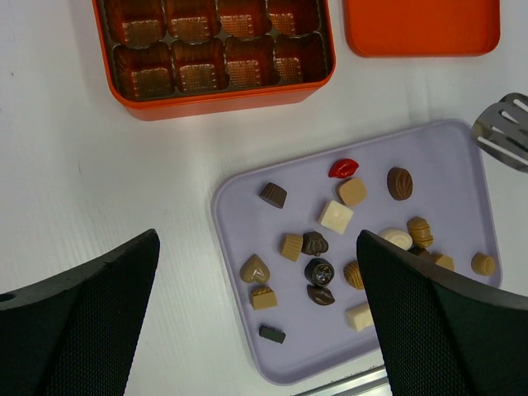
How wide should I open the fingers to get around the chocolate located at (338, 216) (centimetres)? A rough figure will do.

Just about 3 centimetres.

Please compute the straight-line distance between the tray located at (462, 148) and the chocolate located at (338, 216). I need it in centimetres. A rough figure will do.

My estimate is 18 centimetres.

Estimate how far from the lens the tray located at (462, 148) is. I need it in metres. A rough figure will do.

0.37 metres.

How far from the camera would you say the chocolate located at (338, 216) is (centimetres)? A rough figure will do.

32 centimetres from the camera.

